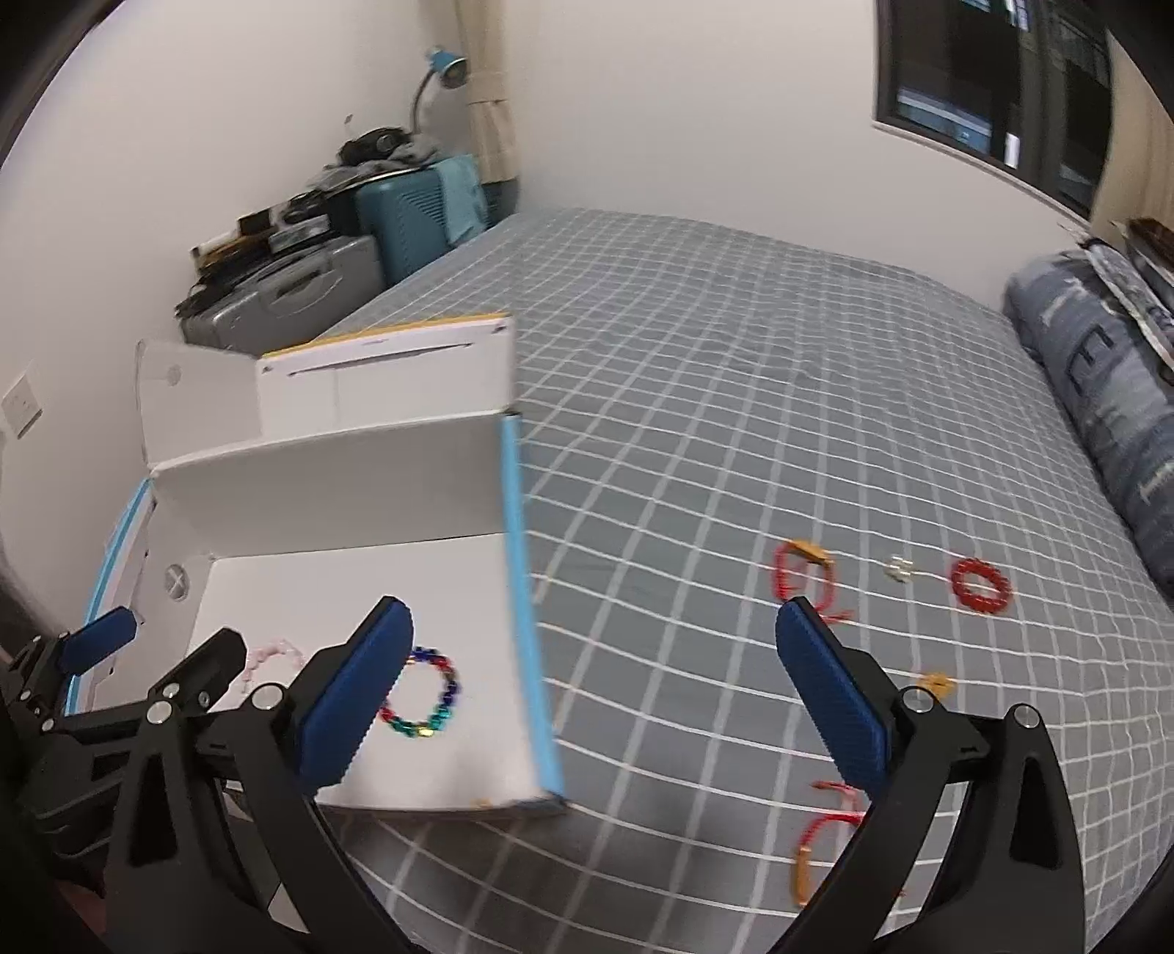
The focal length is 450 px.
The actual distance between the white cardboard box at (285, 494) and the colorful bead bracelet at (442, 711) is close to 20.5cm.
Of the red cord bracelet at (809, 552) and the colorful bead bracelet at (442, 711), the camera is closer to the colorful bead bracelet.
